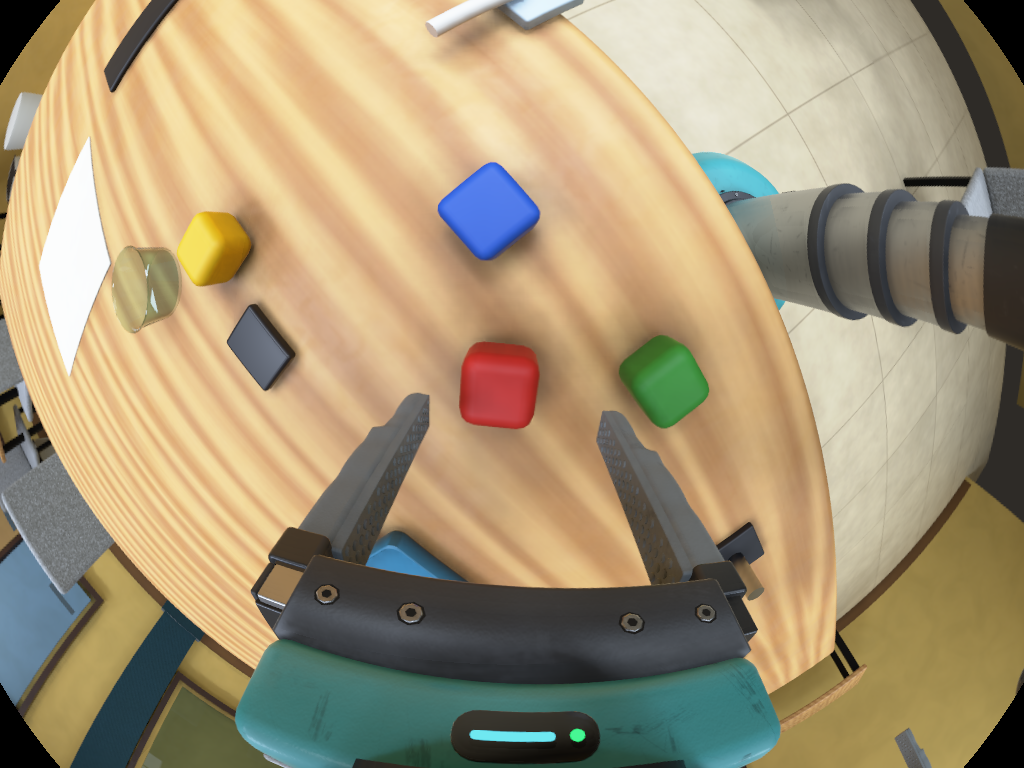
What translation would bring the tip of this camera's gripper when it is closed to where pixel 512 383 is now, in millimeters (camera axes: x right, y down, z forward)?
(-1, -17, 6)

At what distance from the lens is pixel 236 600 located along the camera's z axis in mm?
324

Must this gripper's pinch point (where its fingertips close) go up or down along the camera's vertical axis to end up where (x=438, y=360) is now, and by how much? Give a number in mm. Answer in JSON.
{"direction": "up", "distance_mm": 30}

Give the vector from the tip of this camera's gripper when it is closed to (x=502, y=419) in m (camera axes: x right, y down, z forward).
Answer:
(-0.006, 0.002, 0.012)

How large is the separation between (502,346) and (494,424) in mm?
42

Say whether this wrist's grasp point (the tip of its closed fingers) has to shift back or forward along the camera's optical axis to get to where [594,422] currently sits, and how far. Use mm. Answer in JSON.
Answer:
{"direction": "forward", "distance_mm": 57}

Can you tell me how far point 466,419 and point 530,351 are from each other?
0.163 feet

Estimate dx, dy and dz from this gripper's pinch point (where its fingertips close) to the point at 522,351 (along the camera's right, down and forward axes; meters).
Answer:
(0.004, -0.033, 0.018)

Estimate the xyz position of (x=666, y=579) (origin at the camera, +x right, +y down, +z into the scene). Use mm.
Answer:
(41, 52, 79)

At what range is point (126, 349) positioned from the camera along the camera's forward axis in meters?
0.205

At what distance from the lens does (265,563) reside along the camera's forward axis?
28.5 cm

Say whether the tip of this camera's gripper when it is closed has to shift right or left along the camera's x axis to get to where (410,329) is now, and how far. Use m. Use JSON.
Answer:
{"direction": "left", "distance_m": 0.062}

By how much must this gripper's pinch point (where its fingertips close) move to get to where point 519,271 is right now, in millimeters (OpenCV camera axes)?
(3, -79, 26)

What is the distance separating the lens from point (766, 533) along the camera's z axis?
0.874ft

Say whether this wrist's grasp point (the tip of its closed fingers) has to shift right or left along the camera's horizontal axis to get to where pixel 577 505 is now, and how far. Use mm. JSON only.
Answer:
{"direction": "right", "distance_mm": 46}

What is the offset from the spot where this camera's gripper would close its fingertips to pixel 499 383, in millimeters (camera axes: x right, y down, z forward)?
(-8, -17, 6)

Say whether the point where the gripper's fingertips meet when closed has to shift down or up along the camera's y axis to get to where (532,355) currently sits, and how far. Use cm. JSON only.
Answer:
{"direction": "up", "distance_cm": 3.1}

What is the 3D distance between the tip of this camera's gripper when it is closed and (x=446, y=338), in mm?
71

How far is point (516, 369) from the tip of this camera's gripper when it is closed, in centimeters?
2.4

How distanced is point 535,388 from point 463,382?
0.118 ft
